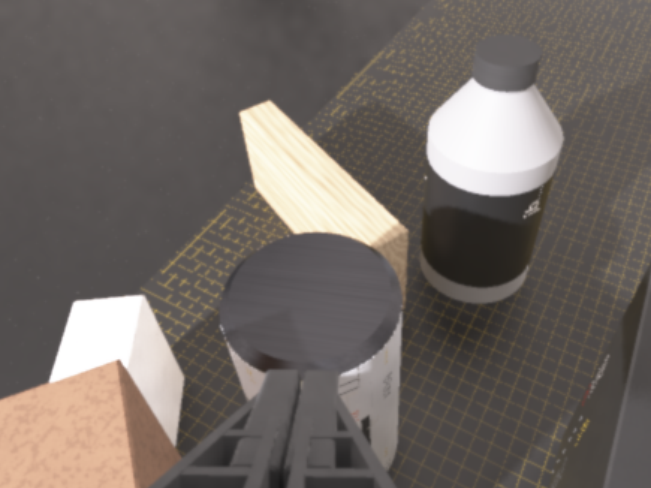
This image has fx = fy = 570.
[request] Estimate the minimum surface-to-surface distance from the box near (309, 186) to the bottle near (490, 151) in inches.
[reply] 1.0 inches.
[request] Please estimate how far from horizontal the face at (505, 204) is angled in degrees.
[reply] 90 degrees.
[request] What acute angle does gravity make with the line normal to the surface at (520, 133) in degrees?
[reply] 54 degrees.
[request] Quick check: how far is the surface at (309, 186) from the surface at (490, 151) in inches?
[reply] 4.2 inches.
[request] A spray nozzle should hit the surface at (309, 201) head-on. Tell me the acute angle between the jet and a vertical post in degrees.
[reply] 90 degrees.
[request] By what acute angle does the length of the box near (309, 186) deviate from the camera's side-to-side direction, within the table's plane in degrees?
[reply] 58 degrees.
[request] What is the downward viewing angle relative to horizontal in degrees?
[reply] 47 degrees.
